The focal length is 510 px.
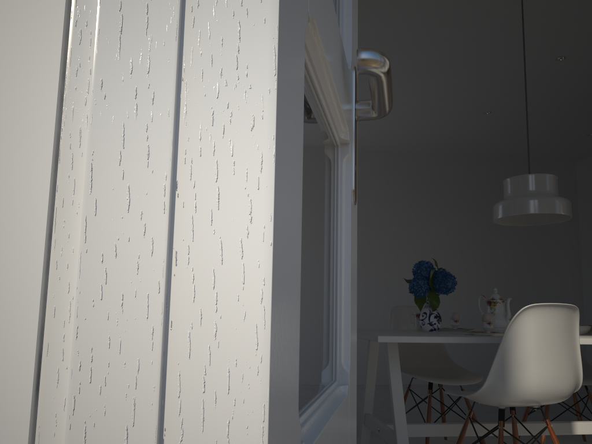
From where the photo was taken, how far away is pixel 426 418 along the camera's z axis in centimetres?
267

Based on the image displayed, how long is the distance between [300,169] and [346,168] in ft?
1.22

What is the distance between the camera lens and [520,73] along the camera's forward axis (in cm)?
388

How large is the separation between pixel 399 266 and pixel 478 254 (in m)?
0.94

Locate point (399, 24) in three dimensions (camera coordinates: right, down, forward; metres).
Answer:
(0.66, -1.38, 3.26)

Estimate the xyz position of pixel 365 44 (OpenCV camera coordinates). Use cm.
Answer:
(47, -135, 350)

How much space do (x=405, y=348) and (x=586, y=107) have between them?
9.76ft

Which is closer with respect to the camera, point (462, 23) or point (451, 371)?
point (451, 371)

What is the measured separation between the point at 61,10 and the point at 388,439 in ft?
7.80

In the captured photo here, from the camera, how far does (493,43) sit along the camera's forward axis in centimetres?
346

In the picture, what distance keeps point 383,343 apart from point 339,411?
5.09 meters

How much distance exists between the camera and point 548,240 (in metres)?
5.93

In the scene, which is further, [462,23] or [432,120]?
[432,120]

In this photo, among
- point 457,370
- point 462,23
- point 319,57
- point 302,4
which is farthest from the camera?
point 462,23

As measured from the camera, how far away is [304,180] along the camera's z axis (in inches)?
221

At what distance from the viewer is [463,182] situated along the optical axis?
588cm

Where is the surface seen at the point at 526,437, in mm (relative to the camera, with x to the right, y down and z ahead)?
(1426, 1209, 3163)

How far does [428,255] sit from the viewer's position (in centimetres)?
570

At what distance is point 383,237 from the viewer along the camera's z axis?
5.65 meters

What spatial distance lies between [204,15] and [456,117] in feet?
16.3

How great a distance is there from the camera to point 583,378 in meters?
2.87

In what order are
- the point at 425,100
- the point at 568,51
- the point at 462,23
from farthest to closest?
the point at 425,100, the point at 568,51, the point at 462,23
